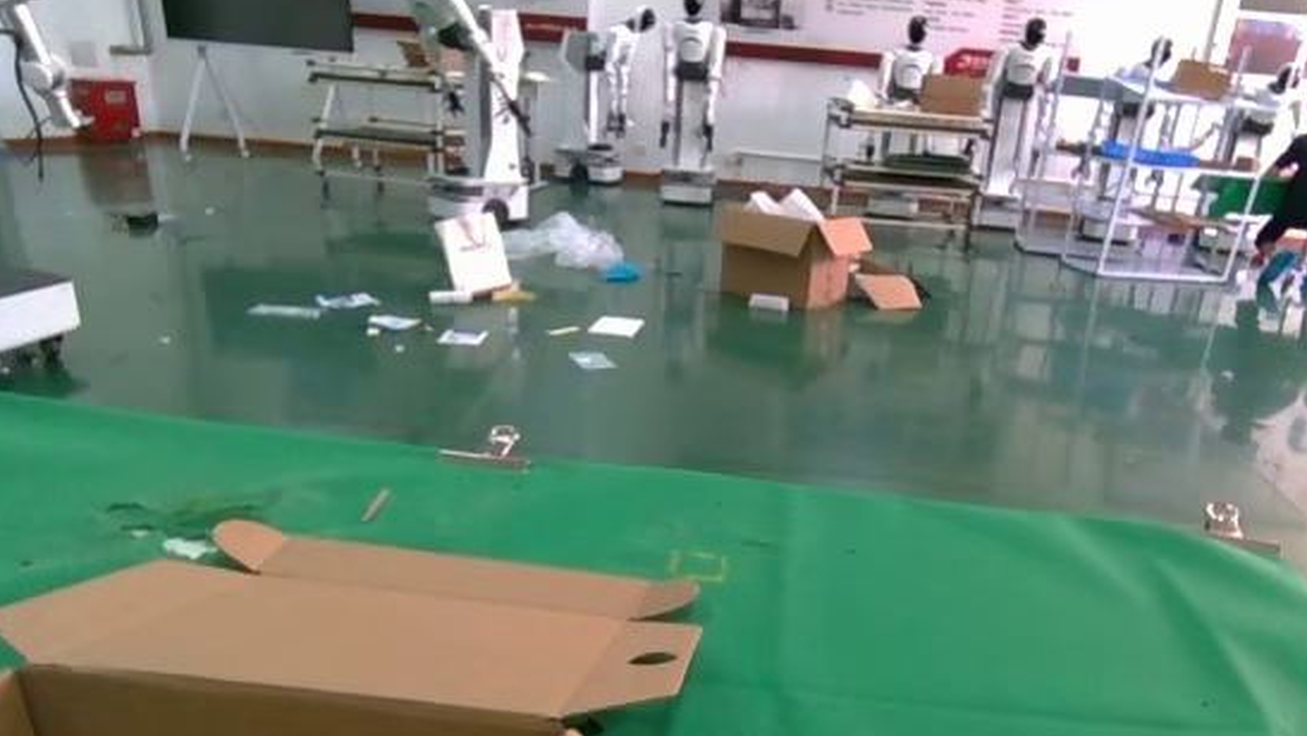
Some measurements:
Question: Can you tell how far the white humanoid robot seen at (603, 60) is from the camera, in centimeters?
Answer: 596.7 cm.

